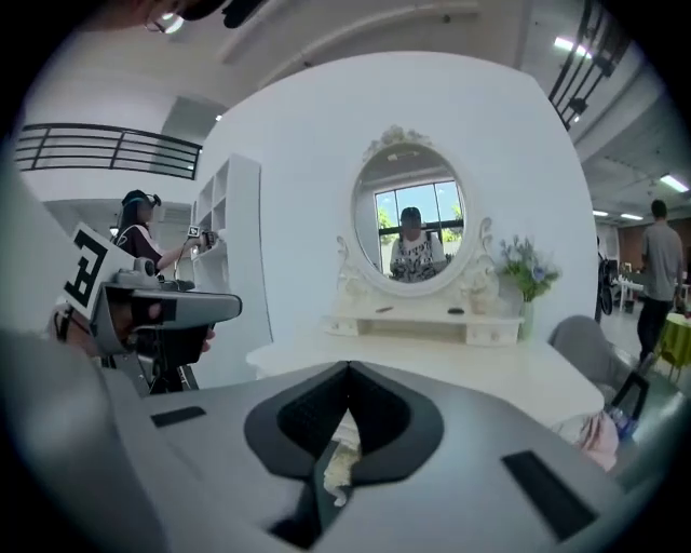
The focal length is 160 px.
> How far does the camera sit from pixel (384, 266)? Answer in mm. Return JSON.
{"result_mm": 680}
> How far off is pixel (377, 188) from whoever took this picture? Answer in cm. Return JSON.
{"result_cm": 66.2}
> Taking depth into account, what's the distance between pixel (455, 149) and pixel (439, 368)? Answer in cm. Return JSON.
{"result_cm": 77.8}
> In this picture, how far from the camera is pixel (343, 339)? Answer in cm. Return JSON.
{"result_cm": 61.1}
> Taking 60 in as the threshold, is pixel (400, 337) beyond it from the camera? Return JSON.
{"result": false}
